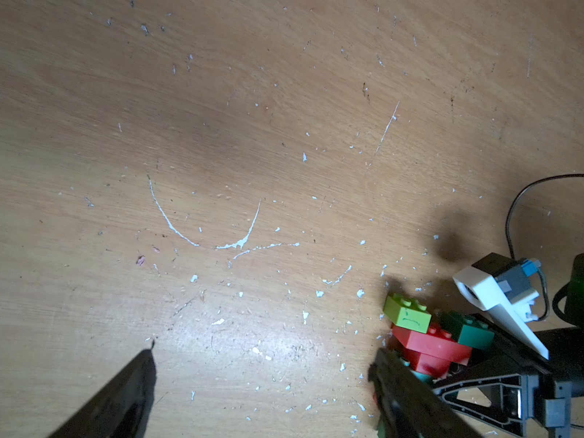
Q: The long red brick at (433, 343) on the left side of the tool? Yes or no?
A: no
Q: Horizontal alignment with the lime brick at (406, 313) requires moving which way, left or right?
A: right
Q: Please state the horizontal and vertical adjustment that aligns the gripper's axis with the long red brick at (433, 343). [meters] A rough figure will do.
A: right by 0.19 meters, down by 0.14 meters
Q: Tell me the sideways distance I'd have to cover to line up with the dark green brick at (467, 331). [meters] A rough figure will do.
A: right by 0.22 meters
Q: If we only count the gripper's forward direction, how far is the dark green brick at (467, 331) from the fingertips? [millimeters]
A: 119 millimeters
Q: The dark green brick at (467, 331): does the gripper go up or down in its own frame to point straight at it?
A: down
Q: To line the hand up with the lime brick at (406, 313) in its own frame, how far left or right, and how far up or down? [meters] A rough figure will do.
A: right by 0.16 meters, down by 0.11 meters
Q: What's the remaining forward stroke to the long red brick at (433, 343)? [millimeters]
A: 114 millimeters
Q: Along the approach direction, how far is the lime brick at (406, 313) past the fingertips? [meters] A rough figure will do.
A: 0.12 meters
